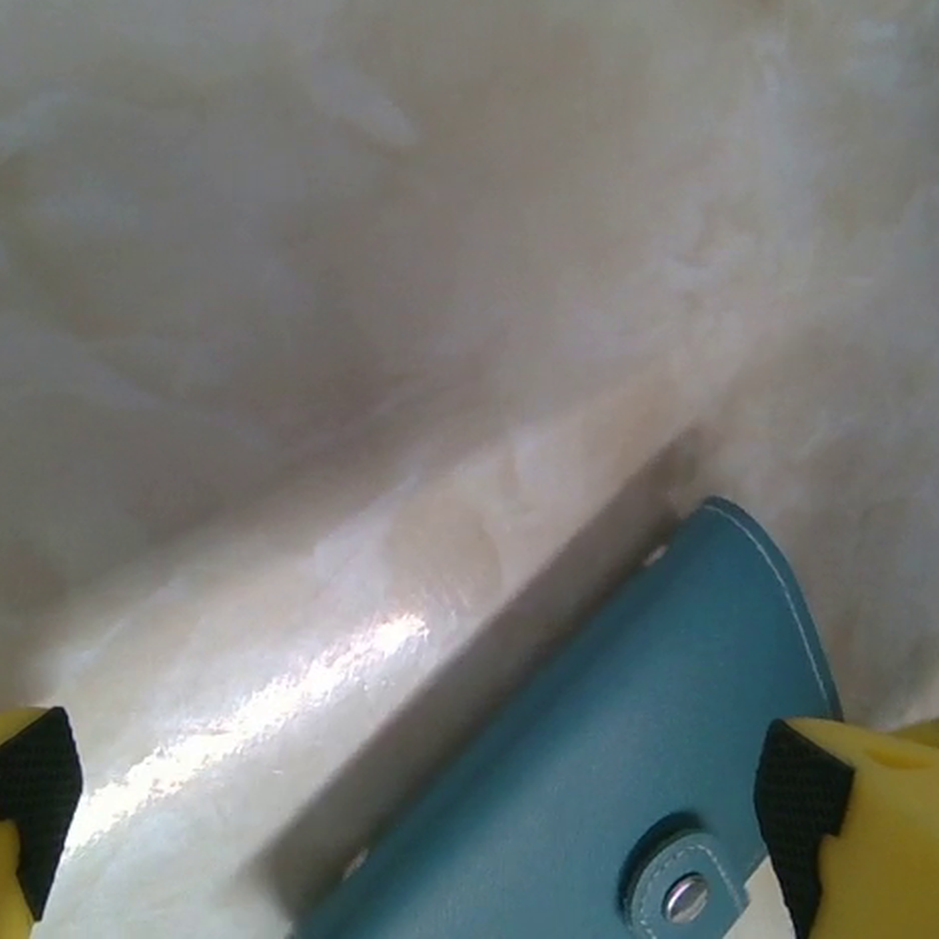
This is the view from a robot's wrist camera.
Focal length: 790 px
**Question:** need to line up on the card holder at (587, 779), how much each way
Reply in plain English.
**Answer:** I'd say 2.8 cm to the right and 3.2 cm down.

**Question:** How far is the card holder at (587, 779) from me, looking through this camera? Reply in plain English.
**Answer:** Roughly 13.0 cm.

